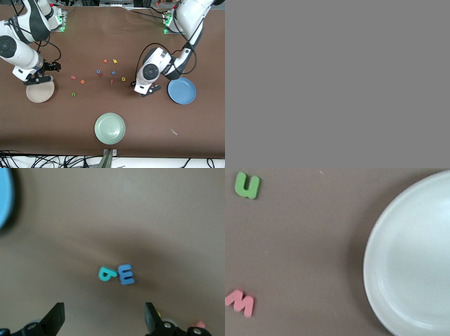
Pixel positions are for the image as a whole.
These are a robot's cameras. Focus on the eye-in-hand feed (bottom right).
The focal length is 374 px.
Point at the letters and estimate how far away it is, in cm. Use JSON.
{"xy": [238, 300], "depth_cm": 42.7}
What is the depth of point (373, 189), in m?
0.393
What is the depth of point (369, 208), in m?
0.399
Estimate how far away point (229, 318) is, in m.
0.440
